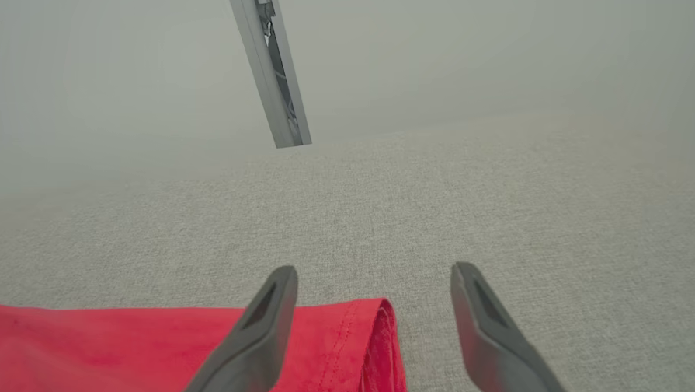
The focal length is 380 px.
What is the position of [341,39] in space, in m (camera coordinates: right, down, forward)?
(-0.010, -0.262, 0.658)

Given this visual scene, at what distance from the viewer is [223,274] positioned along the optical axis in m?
0.254

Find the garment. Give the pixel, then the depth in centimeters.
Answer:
[65, 351], 20.5 centimeters

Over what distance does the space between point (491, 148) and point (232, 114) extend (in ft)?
1.678

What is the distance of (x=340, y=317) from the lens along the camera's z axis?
186 millimetres

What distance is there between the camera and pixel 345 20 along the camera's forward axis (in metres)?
0.642

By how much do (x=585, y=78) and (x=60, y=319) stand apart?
0.790 m

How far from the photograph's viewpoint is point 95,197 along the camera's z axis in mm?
404

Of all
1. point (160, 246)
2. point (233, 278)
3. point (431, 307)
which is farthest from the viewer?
point (160, 246)

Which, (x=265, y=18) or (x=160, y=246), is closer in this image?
(x=160, y=246)

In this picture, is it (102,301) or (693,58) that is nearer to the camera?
(102,301)

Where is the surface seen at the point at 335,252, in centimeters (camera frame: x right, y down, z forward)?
(-0.8, 3.8, 25.4)

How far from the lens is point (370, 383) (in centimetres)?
16.2

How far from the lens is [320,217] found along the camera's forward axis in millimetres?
294

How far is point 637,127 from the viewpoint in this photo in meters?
0.356

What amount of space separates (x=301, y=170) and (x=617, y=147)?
288mm

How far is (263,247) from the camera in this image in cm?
27.1

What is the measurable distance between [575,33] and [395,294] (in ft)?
2.097
